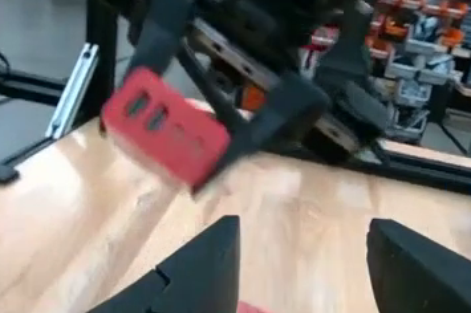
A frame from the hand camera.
How wide is the block at pixel (166, 127), for grasping purposes?
[a] 0.6 inches
[b] 1.2 inches
[c] 2.2 inches
[d] 4.2 inches
b
What would the block at pixel (166, 127) measure tip to tip?
[a] 1.9 inches
[b] 1.2 inches
a
depth from camera for the block at pixel (166, 127)
[a] 2.5 inches
[b] 6.6 inches
[c] 4.1 inches
b
